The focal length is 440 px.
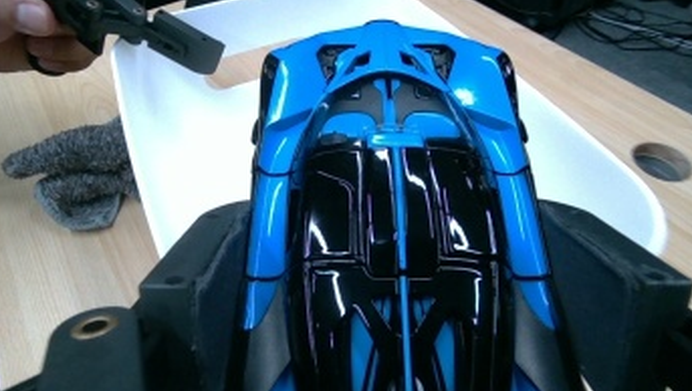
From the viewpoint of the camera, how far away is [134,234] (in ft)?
1.133

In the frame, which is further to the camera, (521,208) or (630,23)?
(630,23)

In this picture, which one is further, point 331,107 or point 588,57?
point 588,57

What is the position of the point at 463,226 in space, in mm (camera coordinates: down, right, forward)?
(6, 21, 78)

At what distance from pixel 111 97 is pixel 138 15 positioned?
261 mm

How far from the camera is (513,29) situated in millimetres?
537

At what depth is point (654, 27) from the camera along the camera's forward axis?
1708 millimetres

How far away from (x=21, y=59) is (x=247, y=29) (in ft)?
0.479

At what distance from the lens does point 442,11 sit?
0.566 meters

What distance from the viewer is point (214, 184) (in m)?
0.362

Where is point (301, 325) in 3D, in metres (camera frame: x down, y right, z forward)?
(0.022, -0.007, 0.074)

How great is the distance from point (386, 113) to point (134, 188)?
0.322 m

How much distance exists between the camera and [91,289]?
31.5 cm

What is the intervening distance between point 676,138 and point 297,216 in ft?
1.505

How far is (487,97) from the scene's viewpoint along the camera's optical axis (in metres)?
0.093

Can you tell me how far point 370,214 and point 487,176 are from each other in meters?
0.024

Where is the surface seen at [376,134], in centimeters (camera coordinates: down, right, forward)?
(-1.2, 0.6, 8.5)

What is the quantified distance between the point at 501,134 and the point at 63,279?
34.0cm

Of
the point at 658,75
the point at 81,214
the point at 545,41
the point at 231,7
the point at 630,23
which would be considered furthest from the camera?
the point at 630,23

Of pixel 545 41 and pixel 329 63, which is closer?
pixel 329 63

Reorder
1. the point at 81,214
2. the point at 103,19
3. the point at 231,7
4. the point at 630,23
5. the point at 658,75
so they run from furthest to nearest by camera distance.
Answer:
the point at 630,23, the point at 658,75, the point at 81,214, the point at 231,7, the point at 103,19

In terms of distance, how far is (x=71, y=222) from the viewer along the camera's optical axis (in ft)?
1.114

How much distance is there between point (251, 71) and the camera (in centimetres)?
47.4
